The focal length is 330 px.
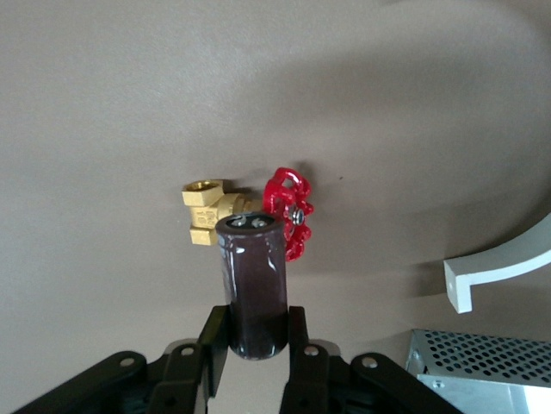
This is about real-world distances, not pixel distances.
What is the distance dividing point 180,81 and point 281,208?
3.76 inches

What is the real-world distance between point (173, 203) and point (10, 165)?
0.376ft

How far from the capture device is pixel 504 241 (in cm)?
20.0

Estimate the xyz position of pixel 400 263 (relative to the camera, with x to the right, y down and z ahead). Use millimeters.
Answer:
(79, 34, 214)

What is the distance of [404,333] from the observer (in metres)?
0.23

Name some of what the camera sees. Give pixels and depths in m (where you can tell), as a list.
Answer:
- dark brown capacitor (251, 285): 0.142 m
- red-handled brass valve (249, 207)

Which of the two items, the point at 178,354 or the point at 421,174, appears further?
the point at 421,174

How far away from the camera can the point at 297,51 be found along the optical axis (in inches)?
6.95

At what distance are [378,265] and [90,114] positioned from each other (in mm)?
204

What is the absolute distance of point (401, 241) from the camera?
0.684ft

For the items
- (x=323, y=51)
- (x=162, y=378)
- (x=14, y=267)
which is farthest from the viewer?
(x=14, y=267)

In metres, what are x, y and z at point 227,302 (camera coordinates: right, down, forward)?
(-0.023, 0.041, 0.151)

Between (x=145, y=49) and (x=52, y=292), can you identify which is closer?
(x=145, y=49)

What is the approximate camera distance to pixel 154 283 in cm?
24.4

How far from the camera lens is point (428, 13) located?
0.535ft

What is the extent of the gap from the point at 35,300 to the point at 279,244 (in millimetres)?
237

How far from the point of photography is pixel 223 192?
0.21 m

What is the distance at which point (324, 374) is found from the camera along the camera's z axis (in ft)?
0.34
